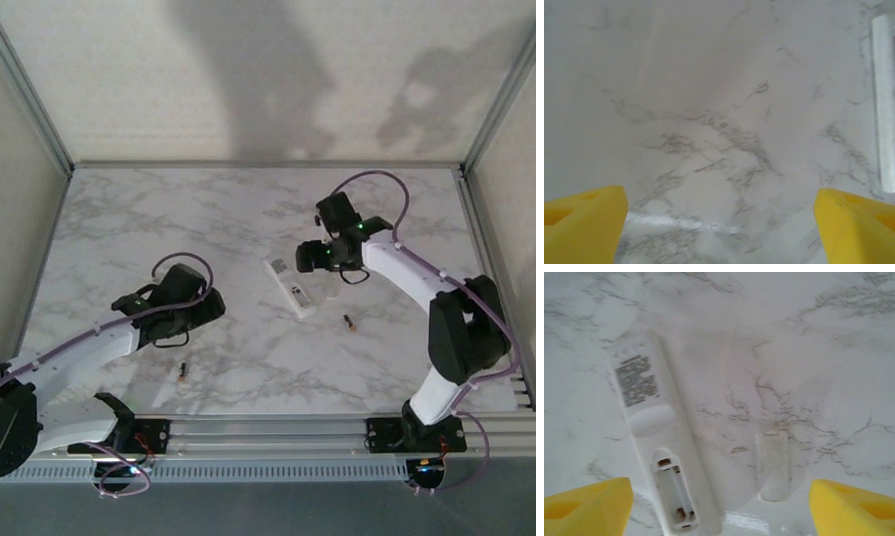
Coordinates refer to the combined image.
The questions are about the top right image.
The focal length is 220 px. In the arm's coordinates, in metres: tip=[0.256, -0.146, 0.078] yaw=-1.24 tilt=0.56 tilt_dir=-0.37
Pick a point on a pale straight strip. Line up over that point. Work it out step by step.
Pale straight strip: pixel (884, 104)
Spot straight below the gripper: (685, 162)
Gap right in the picture ~ 0.193 m
Gap up in the picture ~ 0.046 m
Picture right, in the arm's axes = (cos(yaw), sin(yaw)) = (cos(-1.24), sin(-1.24)) = (0.325, -0.946)
Picture up, in the arm's axes = (-sin(yaw), cos(yaw)) = (0.946, 0.325)
Move = gap right * picture right + gap up * picture up = 0.193 * (0.325, -0.946) + 0.046 * (0.946, 0.325) = (0.106, -0.168) m
Goal = tip + move = (0.256, -0.146) + (0.106, -0.168) = (0.362, -0.314) m
Length of the move = sqrt(0.106**2 + (-0.168)**2) = 0.199 m
Lined up before moving (within 0.02 m)? 0.199 >= 0.02, so no
